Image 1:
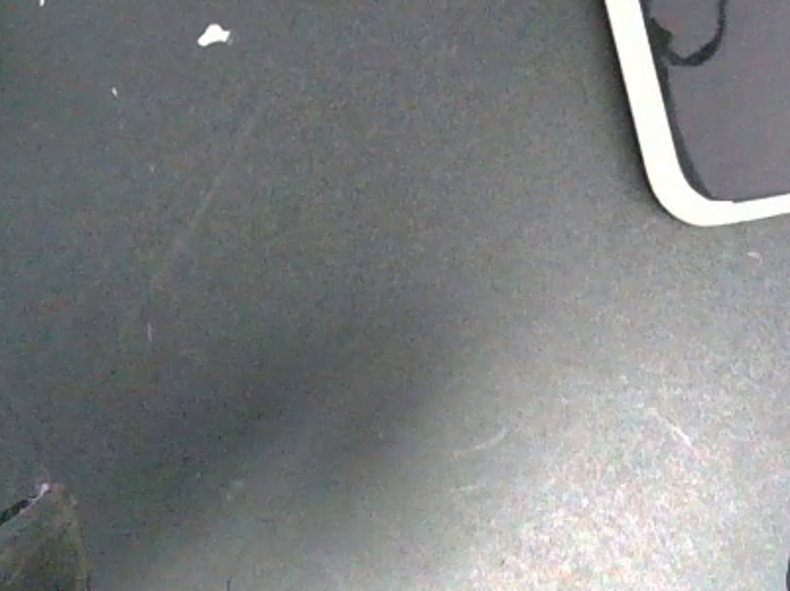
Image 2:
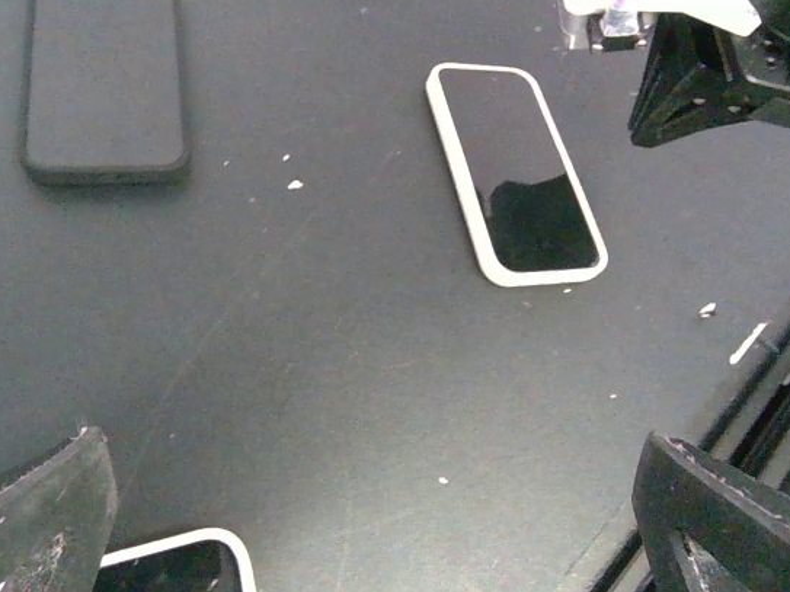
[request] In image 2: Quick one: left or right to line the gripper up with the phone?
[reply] right
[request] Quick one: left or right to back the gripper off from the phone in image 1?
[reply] left
